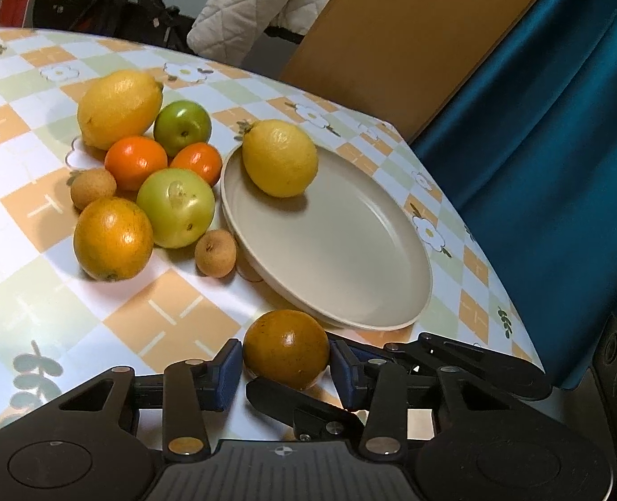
Pixel 97,145 and pixel 88,273: which of them is farther from the lens?
1) pixel 88,273
2) pixel 97,145
-> 2
Tell me how far into the scene pixel 318,344 sits, measured from the camera.
1) 0.29m
2) 0.15m
-> 2
How far is pixel 88,273 away from pixel 318,344?
1) 0.06m
2) 0.12m
3) 0.23m
4) 0.47m
-> 2
Which object lies further away from the lens, pixel 307,61 or pixel 361,139?
1) pixel 307,61
2) pixel 361,139
-> 1
the camera and pixel 402,265 more than 0.4m apart?
1) Yes
2) No
-> 2
What's the range from the camera to pixel 276,12?
1) 0.65m
2) 0.36m
3) 0.19m
-> 1
